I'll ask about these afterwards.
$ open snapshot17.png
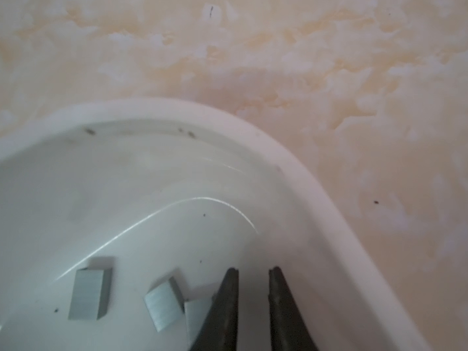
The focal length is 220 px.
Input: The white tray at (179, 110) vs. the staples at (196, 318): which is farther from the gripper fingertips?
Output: the white tray
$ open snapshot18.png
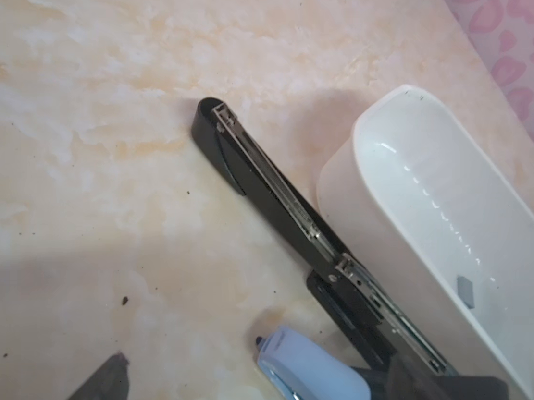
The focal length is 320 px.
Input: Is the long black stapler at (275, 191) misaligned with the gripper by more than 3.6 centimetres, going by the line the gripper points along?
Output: no
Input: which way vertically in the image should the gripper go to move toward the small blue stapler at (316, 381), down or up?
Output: down
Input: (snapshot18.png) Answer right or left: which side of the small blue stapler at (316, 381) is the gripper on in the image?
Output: left
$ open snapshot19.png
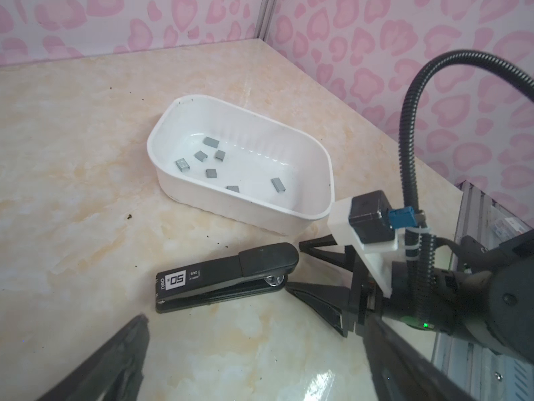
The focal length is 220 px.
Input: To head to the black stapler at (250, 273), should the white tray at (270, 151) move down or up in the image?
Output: down
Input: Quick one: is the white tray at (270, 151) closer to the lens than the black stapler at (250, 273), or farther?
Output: farther
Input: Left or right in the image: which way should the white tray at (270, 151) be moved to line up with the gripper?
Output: left
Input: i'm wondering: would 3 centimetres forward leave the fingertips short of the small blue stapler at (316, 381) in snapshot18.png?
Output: yes
